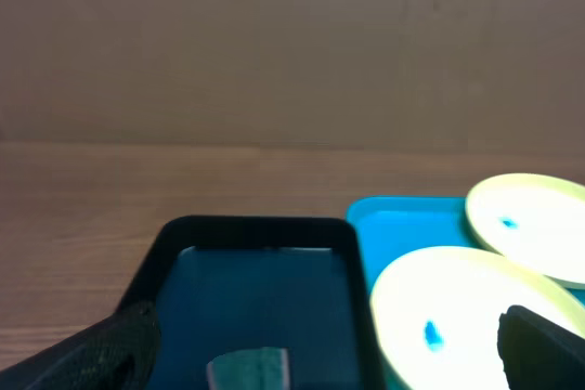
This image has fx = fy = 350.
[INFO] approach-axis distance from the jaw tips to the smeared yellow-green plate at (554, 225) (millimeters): 295
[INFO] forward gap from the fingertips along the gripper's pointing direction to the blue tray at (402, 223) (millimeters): 302
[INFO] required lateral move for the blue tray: right
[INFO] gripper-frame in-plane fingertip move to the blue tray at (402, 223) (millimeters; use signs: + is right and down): 87, 148
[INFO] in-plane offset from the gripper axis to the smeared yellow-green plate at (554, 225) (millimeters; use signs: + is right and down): 271, 147
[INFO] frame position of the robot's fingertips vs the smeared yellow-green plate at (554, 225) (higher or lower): lower
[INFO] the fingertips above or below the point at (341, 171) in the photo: below
